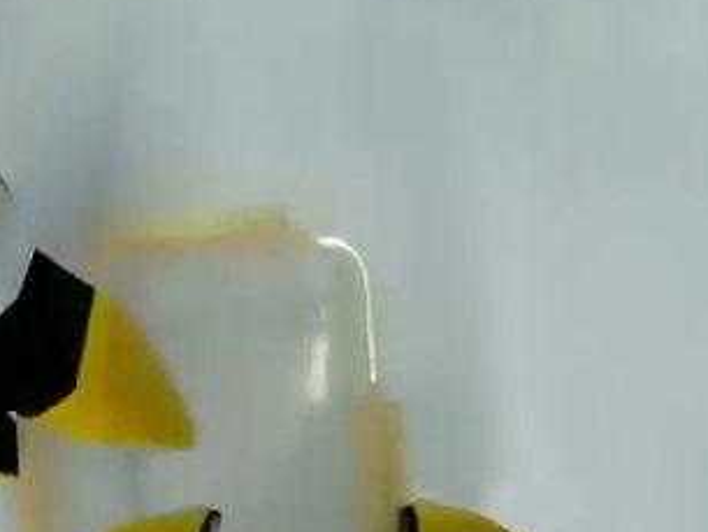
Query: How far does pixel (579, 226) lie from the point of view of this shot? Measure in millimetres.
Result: 219
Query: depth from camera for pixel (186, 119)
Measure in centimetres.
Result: 23.9
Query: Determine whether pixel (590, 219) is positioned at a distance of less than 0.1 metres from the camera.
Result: No
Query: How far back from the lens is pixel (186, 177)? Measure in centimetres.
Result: 22.9
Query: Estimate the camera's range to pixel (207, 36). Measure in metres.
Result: 0.257
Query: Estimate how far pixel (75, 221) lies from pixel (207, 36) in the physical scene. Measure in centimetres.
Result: 13.2
